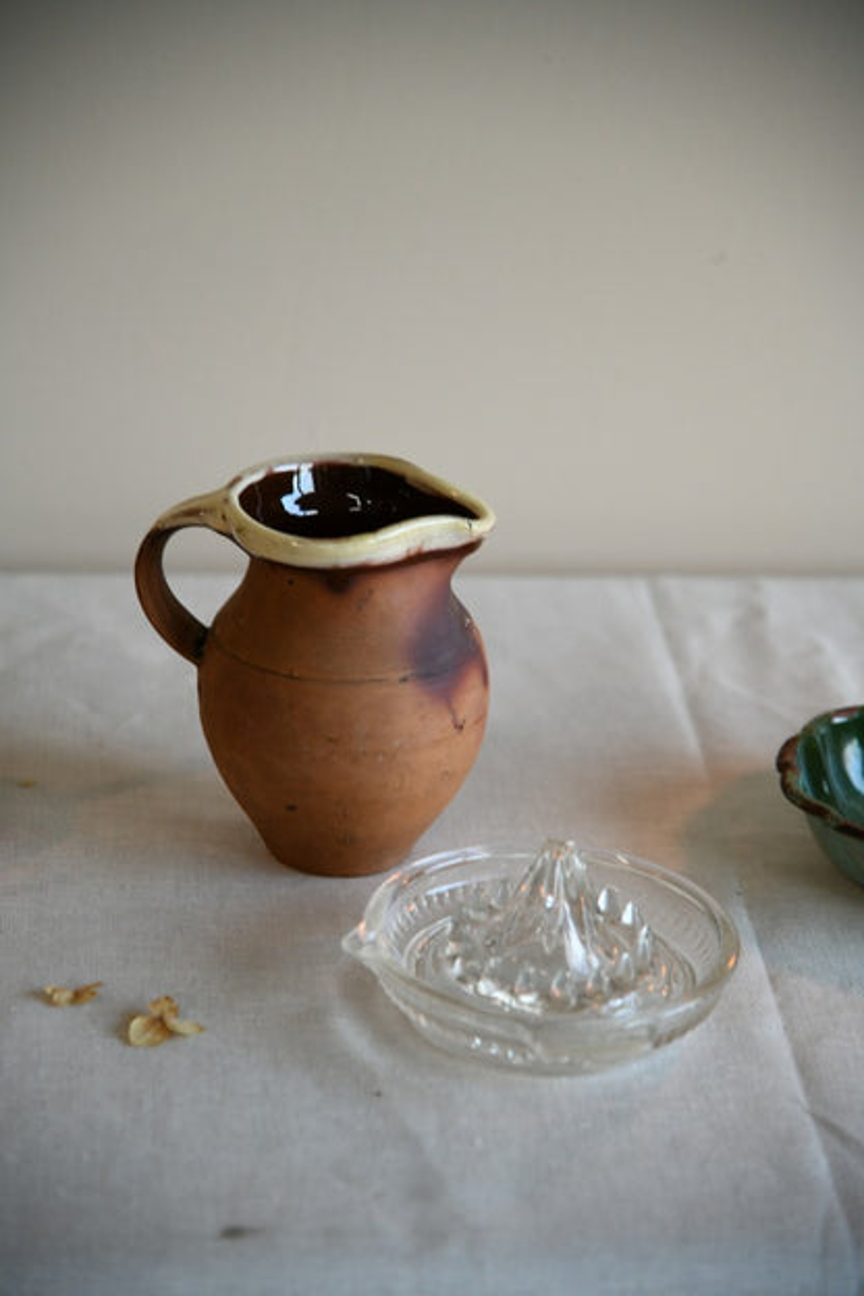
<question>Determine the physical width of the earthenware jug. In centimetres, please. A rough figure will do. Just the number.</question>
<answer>15</answer>
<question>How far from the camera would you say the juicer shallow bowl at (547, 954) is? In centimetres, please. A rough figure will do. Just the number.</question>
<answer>73</answer>
